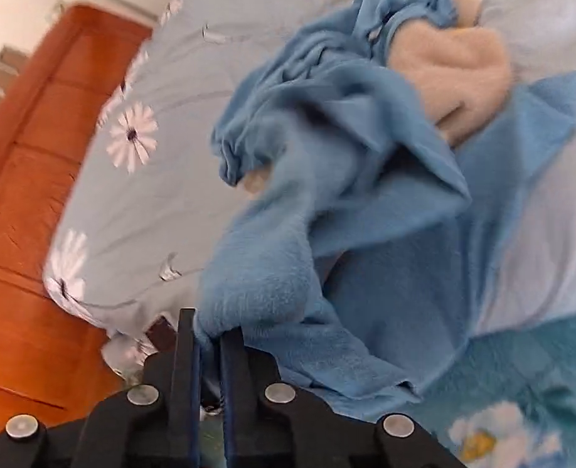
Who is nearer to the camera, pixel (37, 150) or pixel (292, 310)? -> pixel (292, 310)
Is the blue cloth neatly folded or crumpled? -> Crumpled and partly lifted
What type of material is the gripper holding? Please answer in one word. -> Fabric
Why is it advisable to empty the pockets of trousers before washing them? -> Items left in the pockets, such as tissues or coins, may be ruined or may damage the laundry and the machine.
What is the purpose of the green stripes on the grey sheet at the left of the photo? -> The grey sheet at the left does not have green stripes; it has a pale floral pattern.
